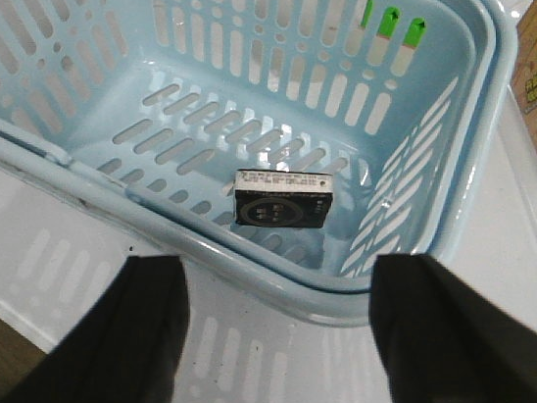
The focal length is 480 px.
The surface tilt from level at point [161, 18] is 86°.
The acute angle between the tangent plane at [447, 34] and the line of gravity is 8°.
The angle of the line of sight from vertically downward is 24°.
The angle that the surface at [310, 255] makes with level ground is 2°.
